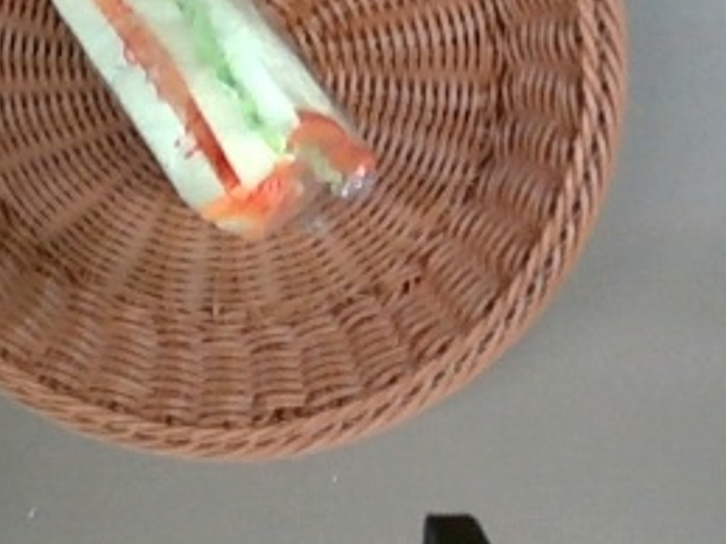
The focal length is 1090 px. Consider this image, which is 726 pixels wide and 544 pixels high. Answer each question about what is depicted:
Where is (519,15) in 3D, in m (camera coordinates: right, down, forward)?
(0.059, -0.097, 0.409)

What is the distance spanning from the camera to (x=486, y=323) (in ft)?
1.360

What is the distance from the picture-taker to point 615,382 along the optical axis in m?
0.491

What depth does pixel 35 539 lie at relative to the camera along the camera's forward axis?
51.0 centimetres

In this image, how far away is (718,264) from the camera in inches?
18.64

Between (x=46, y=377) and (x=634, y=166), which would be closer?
(x=46, y=377)

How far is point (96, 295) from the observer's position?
45.3cm

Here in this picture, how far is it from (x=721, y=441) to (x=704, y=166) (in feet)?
0.415

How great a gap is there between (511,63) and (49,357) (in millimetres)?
217

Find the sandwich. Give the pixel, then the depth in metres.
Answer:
(200, 57), 0.335 metres

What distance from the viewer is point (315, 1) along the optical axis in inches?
16.07

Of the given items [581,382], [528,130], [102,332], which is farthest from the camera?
[581,382]

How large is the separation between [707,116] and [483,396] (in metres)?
0.152

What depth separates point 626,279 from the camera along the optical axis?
47.4cm

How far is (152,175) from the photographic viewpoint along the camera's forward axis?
43.4cm

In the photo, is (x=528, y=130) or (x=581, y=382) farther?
(x=581, y=382)

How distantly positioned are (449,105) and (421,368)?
0.337 feet

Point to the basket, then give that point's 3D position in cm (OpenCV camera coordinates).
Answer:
(483, 234), at (4.6, -1.5, 42.9)

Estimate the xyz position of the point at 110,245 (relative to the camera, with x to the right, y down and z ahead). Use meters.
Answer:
(-0.105, -0.011, 0.445)
